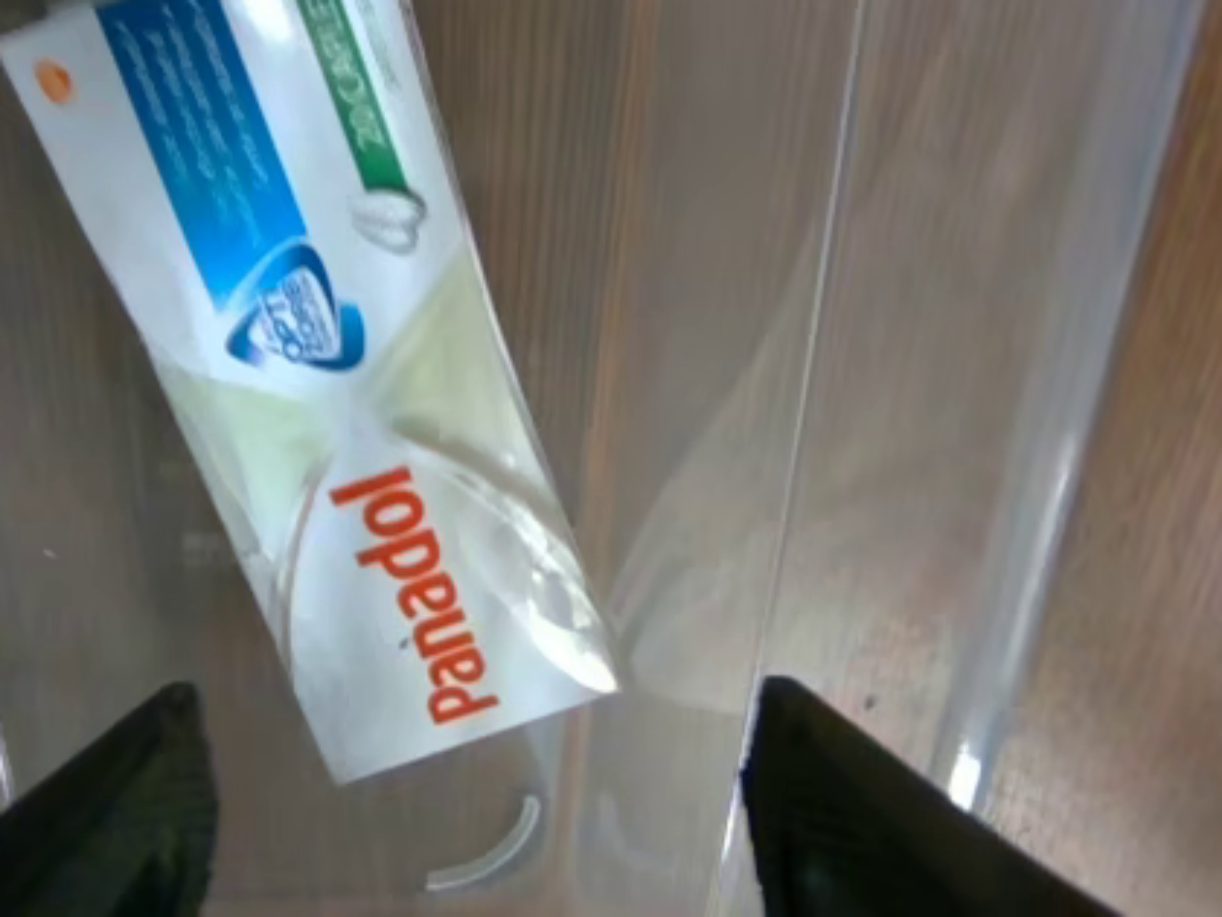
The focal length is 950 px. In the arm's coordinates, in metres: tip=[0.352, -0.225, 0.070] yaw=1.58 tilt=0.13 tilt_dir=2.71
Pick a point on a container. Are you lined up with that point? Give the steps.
Container: pixel (807, 82)
Going straight down, the gripper lands at: (466, 528)
Gap right in the picture ≈ 0.057 m
Gap up in the picture ≈ 0.061 m
Picture right, in the arm's axes = (cos(yaw), sin(yaw)) = (cos(1.58), sin(1.58)) = (-0.009, 1.000)
Picture up, in the arm's axes = (-sin(yaw), cos(yaw)) = (-1.000, -0.009)
Move = gap right * picture right + gap up * picture up = 0.057 * (-0.009, 1.000) + 0.061 * (-1.000, -0.009) = (-0.062, 0.056) m
Target = tip + move = (0.352, -0.225) + (-0.062, 0.056) = (0.290, -0.169) m
Length of the move = sqrt((-0.062)^2 + 0.056^2) = 0.084 m
Lined up (within 0.02 m)? 0.084 >= 0.02, so no
